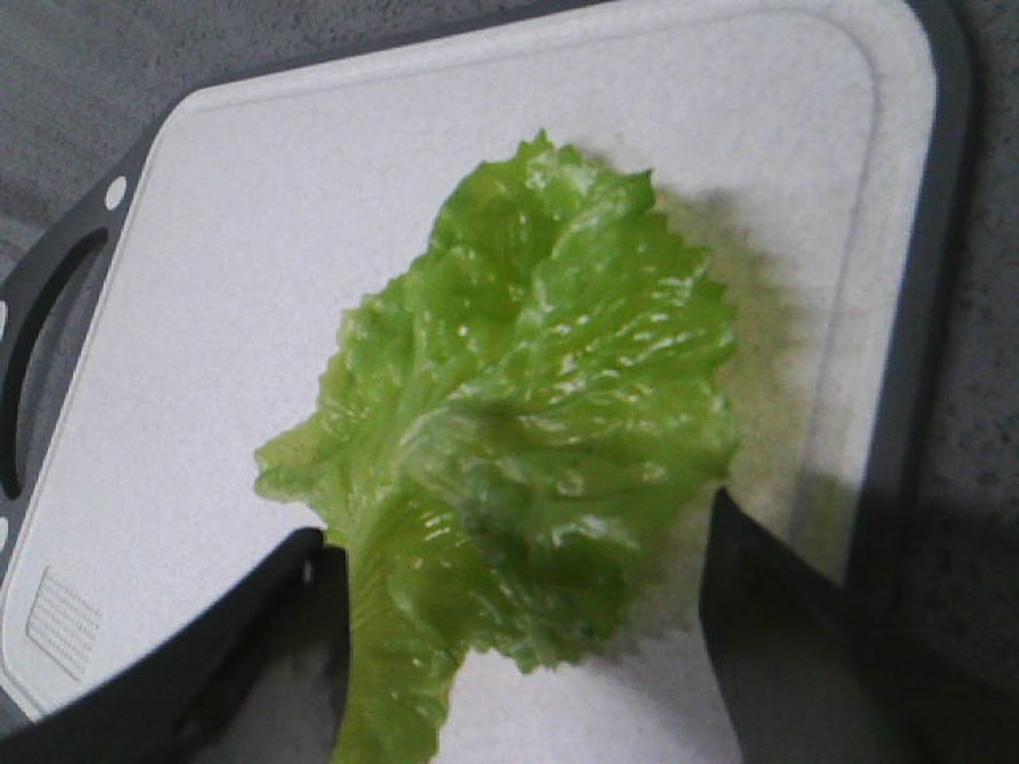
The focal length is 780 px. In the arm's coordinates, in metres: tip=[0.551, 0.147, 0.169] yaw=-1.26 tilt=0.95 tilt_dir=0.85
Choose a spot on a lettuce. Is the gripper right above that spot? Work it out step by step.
Lettuce: at (521, 417)
Spot straight below the gripper: (616, 596)
Offset right in the picture ~ -0.009 m
Offset up in the picture ~ 0.030 m
Picture right, in the arm's axes = (cos(yaw), sin(yaw)) = (cos(-1.26), sin(-1.26)) = (0.306, -0.952)
Picture up, in the arm's axes = (-sin(yaw), cos(yaw)) = (0.952, 0.306)
Move = offset right * picture right + offset up * picture up = -0.009 * (0.306, -0.952) + 0.030 * (0.952, 0.306) = (0.026, 0.018) m
Goal = tip + move = (0.551, 0.147) + (0.026, 0.018) = (0.577, 0.165) m
Length of the move = sqrt(0.026**2 + 0.018**2) = 0.032 m
Lined up (within 0.02 m)? 0.032 >= 0.02, so no
